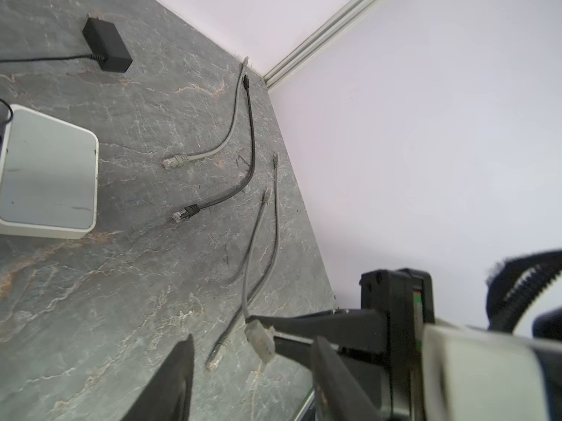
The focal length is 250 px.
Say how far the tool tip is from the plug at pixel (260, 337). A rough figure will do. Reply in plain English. About 60 millimeters straight-line.
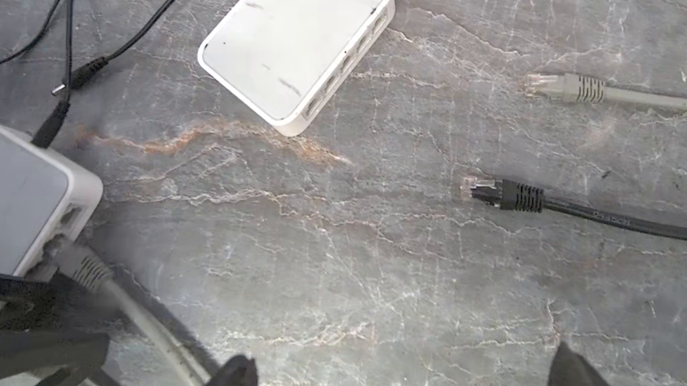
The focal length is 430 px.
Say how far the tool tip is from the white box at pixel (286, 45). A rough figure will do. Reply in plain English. About 186 millimeters straight-line.
